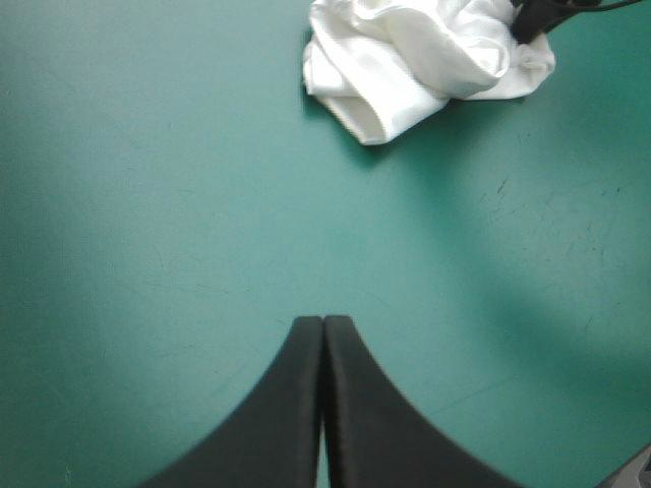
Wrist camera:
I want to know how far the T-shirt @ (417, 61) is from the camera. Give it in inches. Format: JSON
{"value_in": 17.2}

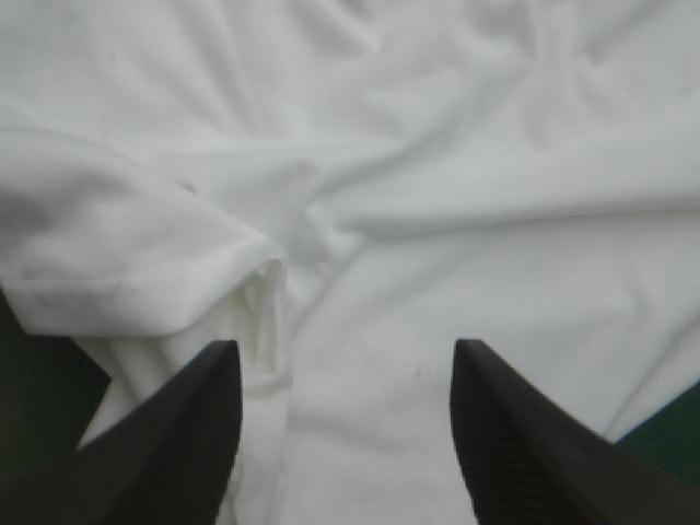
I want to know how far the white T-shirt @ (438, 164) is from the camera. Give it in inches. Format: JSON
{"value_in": 9.4}

